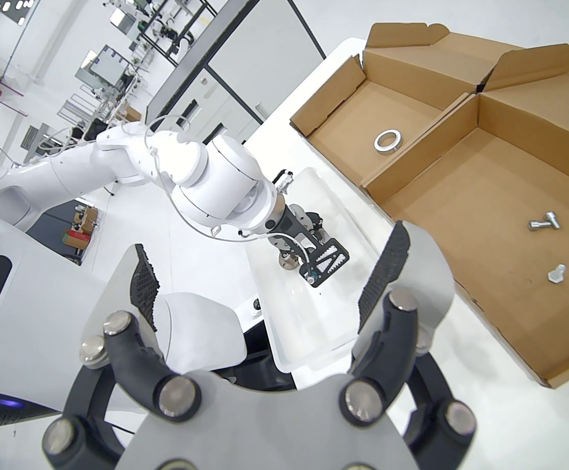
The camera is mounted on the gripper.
Could you estimate how far the point at 259,328 is from the camera? I need it in cm. Tell me briefly. Answer: I'd estimate 88.7 cm.
Which is the far one, the point at 495,429 or the box seen at 521,117? Tell me briefly. Answer: The box seen at 521,117, by depth.
How much distance separates the camera from the point at 399,160? I need it in cm. Tell me briefly. Answer: Depth: 39.2 cm.
For this image, determine the depth of the point at 241,333. I need it in cm. Tell me briefly. Answer: Around 59.7 cm.
Which has more distance from the camera: the point at 141,96 or the point at 511,13? Tell me briefly. Answer: I'd go with the point at 141,96.
